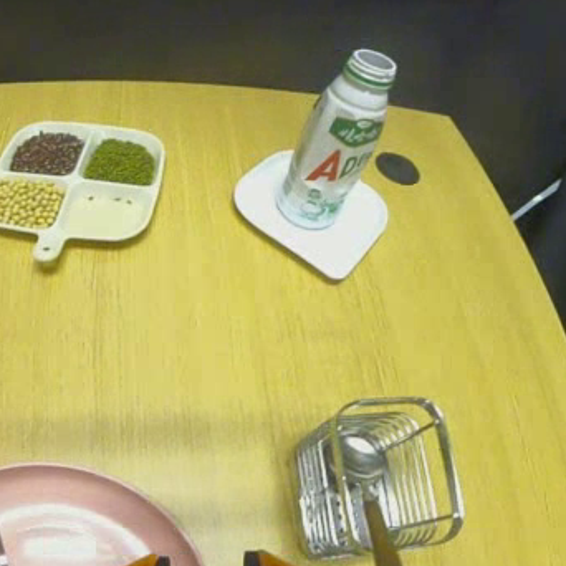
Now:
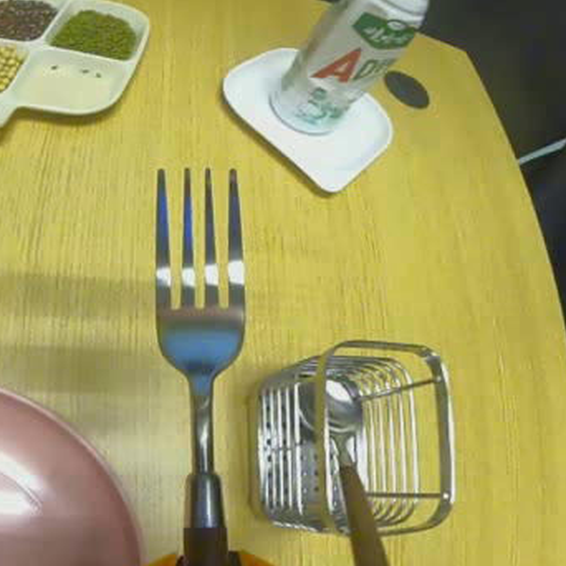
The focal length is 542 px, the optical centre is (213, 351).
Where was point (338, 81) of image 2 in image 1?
[328, 181]
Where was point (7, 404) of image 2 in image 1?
[89, 480]
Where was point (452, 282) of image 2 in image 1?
[459, 339]
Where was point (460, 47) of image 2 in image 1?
[442, 112]
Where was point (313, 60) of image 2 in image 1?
[304, 164]
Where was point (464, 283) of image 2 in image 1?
[471, 339]
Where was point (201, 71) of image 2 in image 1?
[213, 187]
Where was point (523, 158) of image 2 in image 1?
[518, 210]
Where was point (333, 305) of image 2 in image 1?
[353, 376]
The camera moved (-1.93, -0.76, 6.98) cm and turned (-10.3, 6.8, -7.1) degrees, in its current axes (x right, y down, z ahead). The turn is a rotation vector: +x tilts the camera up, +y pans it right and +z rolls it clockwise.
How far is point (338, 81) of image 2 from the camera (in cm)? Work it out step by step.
Match in image 1: (328, 181)
Lens distortion: too large to triangulate
Depth by eye ~ 33.9 cm
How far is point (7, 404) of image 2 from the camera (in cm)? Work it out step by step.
Match in image 1: (89, 480)
Lens distortion: too large to triangulate
Depth by eye ~ 26.5 cm
